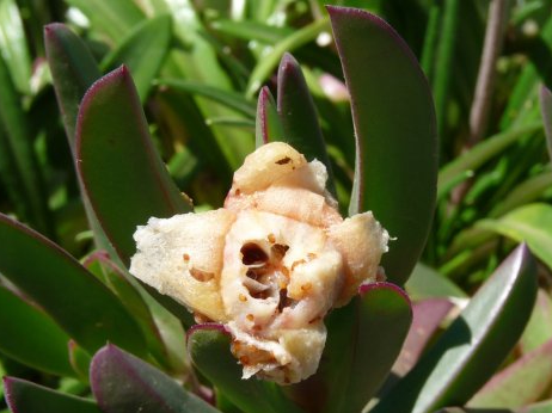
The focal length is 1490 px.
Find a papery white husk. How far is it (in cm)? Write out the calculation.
Position in the image: (267, 262)
Edge pixels: (133, 273), (386, 247)
Size in the image = sqrt((386 - 133)**2 + (273 - 247)**2) = 254 px
Physical size ~ 2.9 cm
Depth = focal length * physical size / size in the image = 1490 * 2.9 / 254 = 17.0 cm
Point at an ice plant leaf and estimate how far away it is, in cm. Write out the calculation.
Position in the image: (390, 133)
Edge pixels: (368, 13), (404, 283)
Size in the image = sqrt((404 - 368)**2 + (283 - 13)**2) = 272 px
Physical size ~ 3.5 cm
Depth = focal length * physical size / size in the image = 1490 * 3.5 / 272 = 19.2 cm
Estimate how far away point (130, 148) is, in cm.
18.7
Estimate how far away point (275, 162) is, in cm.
17.2
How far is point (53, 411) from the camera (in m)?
0.196
